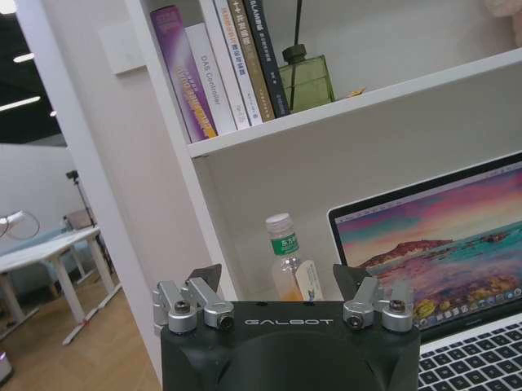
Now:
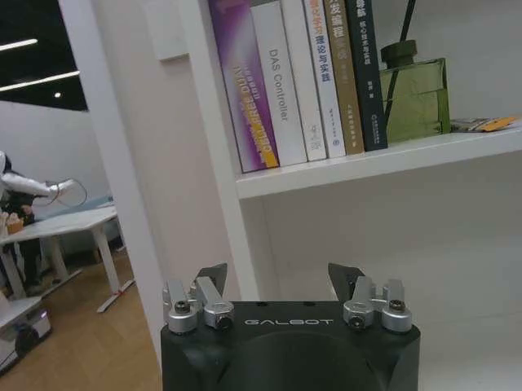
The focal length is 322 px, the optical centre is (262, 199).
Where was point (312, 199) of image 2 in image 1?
[252, 172]
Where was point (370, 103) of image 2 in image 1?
[274, 87]
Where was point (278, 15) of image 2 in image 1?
[204, 32]
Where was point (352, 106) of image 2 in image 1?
[263, 90]
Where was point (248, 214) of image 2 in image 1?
[200, 173]
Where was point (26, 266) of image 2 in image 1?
out of view
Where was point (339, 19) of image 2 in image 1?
[246, 33]
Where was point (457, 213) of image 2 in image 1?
[362, 170]
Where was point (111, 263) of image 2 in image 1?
[73, 294]
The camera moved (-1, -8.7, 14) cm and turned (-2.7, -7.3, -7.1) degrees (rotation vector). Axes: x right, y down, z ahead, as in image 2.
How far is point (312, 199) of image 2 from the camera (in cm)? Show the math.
Match in image 1: (252, 172)
Lens distortion: small
With the camera's turn undone = (252, 172) rotated by (2.7, 7.3, 7.1) degrees = (297, 158)
Parallax in y = 158 - 199 = -41 px
Pixels from centre = 158 - 199 = -41 px
Depth = (focal length × move down - pixels from centre × move ahead) / parallax = (322 × (-8.7) - (-41) × 14) / (-41) = (-2801.4 - (-574)) / (-41) = -2227.4 / (-41) = 54.3 cm
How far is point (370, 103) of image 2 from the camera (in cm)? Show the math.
Match in image 1: (274, 87)
Lens distortion: small
With the camera's turn undone = (274, 87) rotated by (2.7, 7.3, 7.1) degrees = (331, 73)
Parallax in x = 331 - 370 = -39 px
Pixels from centre = 331 - 262 = 69 px
Depth = (focal length × move right - pixels from centre × move ahead) / parallax = (322 × (-1) - 69 × 14) / (-39) = (-322 - 966) / (-39) = -1288 / (-39) = 33.0 cm
